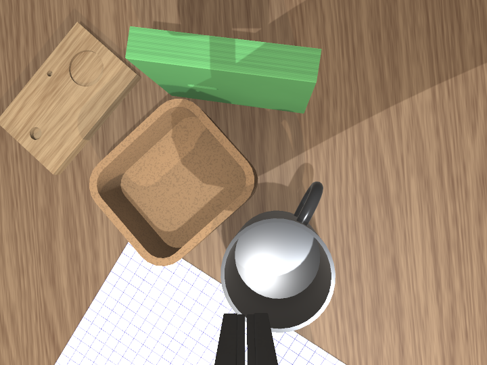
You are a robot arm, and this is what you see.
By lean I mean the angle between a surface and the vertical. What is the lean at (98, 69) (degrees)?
approximately 90°
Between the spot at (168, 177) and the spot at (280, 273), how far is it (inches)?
approximately 6 inches
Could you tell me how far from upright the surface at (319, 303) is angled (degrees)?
approximately 1°
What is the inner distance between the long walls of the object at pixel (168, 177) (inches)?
approximately 4 inches
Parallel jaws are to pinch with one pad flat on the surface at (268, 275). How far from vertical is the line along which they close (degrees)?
approximately 0°
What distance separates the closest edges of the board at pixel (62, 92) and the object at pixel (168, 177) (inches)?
approximately 2 inches
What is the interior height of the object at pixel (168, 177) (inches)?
approximately 2 inches
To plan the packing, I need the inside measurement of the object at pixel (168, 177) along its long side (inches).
approximately 4 inches
